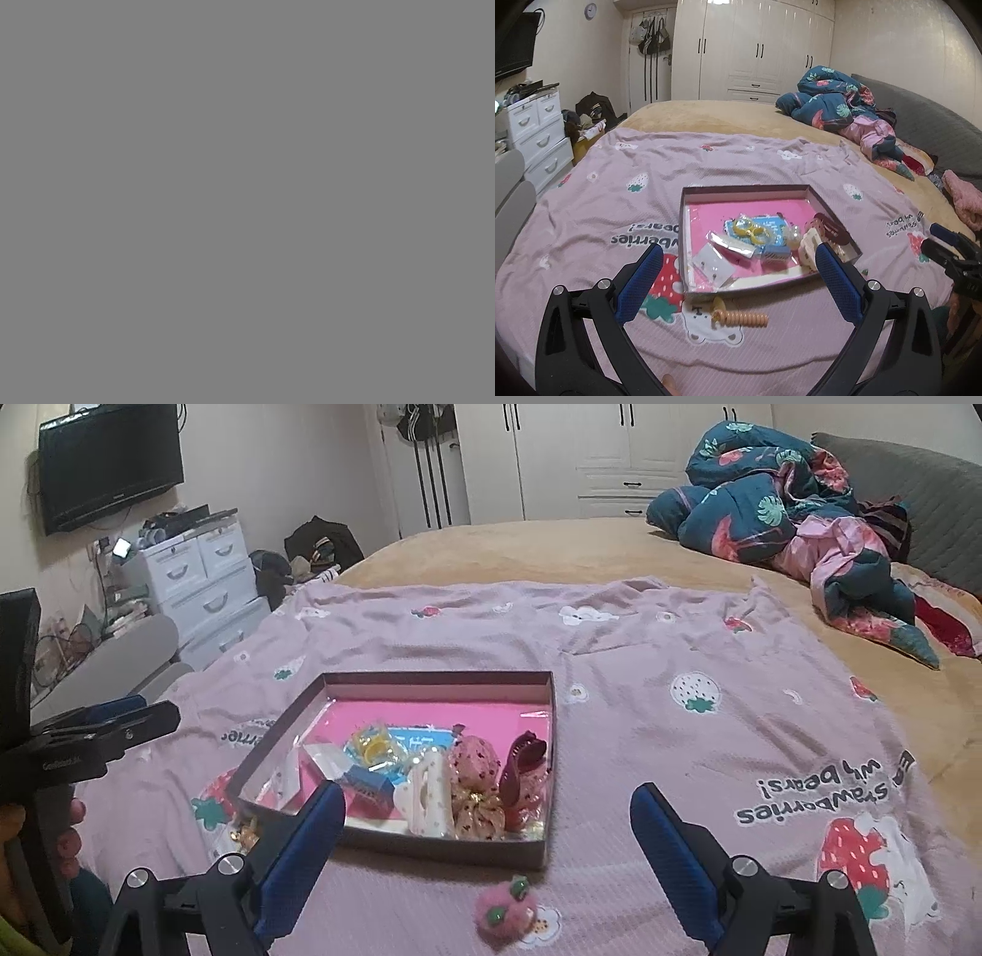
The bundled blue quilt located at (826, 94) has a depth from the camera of 111 centimeters.
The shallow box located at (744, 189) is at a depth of 41 centimeters.
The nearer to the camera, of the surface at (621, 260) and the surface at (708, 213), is the surface at (621, 260).
